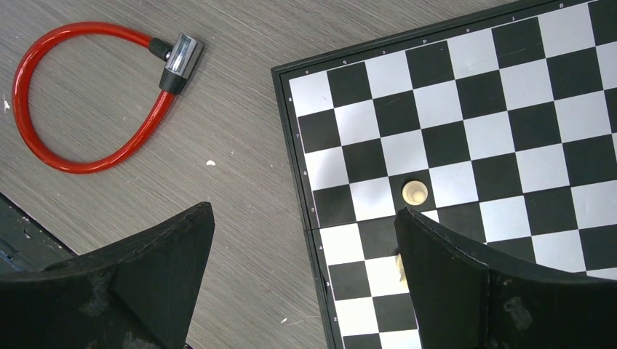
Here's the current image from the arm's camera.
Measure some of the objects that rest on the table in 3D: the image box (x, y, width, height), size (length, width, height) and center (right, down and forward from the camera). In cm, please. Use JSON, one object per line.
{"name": "red cable bike lock", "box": [12, 22, 191, 152], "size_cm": [22.8, 17.6, 2.3], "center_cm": [-23.8, -8.0, 34.8]}

